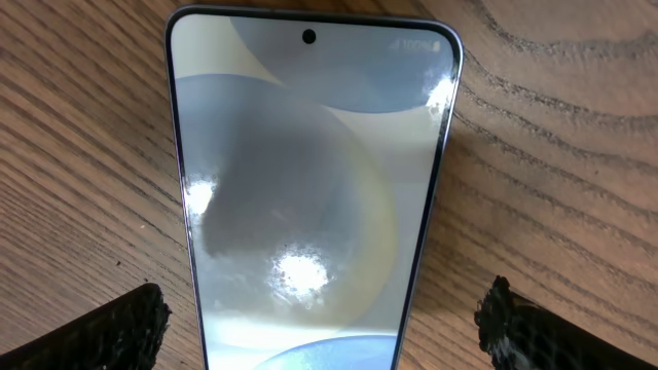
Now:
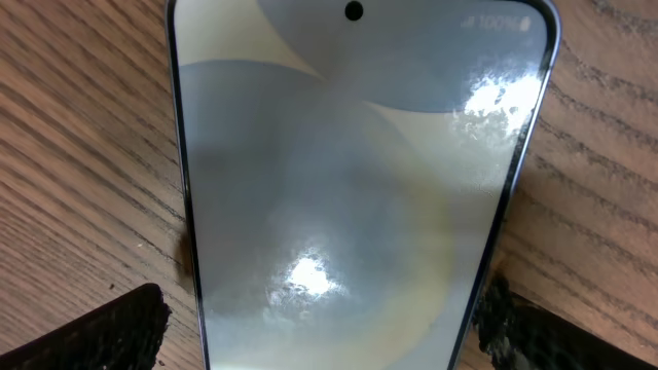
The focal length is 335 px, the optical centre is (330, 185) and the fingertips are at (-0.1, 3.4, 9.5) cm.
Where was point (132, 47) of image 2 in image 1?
[136, 63]
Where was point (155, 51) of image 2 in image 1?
[155, 66]
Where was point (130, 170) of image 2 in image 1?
[134, 162]
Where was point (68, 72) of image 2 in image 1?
[83, 83]
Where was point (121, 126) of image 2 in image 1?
[127, 127]
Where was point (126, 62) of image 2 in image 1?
[132, 75]
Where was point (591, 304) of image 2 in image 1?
[515, 267]
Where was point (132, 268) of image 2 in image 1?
[135, 247]
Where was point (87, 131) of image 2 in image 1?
[99, 131]
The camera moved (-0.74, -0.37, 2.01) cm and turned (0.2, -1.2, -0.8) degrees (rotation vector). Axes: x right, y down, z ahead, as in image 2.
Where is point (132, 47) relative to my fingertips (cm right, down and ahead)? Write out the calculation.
Same point in image 1: (136, 63)
Lens distortion: small
With the camera's turn undone = (136, 63) rotated by (-0.2, 1.2, 0.8) degrees = (147, 63)
Disparity in y = 63 − 47 = 16 px
Pixels from centre = 63 − 185 = -122 px
Depth = (focal length × move down − pixels from centre × move ahead) / disparity = (335 × (-0.37) − (-122) × 2.01) / 16 = (-123.95 − (-245.22)) / 16 = 121.27 / 16 = 7.6 cm
Right of the camera = (x − centre x) × depth / focal length = (132 − 330) × 7.6 / 335 = -4.5 cm
Down from the camera = (y − centre y) × depth / focal length = (47 − 185) × 7.6 / 335 = -3.1 cm
From the fingertips = (right, down, depth) − fingertips = (-4.5, -3.1, 7.6) − (-0.1, 3.4, 9.5) = (-4.4, -6.5, -1.9) cm
Would closing now pinch that exact spot? no
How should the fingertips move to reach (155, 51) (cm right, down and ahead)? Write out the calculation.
Same point in image 1: (155, 66)
Lens distortion: small
With the camera's turn undone = (155, 66) rotated by (-0.2, 1.2, 0.8) degrees = (166, 66)
Disparity in y = 66 − 51 = 15 px
Pixels from centre = 66 − 185 = -119 px
Depth = (focal length × move down − pixels from centre × move ahead) / disparity = (335 × (-0.37) − (-119) × 2.01) / 15 = (-123.95 − (-239.19)) / 15 = 115.24 / 15 = 7.7 cm
Right of the camera = (x − centre x) × depth / focal length = (155 − 330) × 7.7 / 335 = -4.0 cm
Down from the camera = (y − centre y) × depth / focal length = (51 − 185) × 7.7 / 335 = -3.1 cm
From the fingertips = (right, down, depth) − fingertips = (-4.0, -3.1, 7.7) − (-0.1, 3.4, 9.5) = (-3.9, -6.5, -1.8) cm
Would closing now pinch that exact spot? no
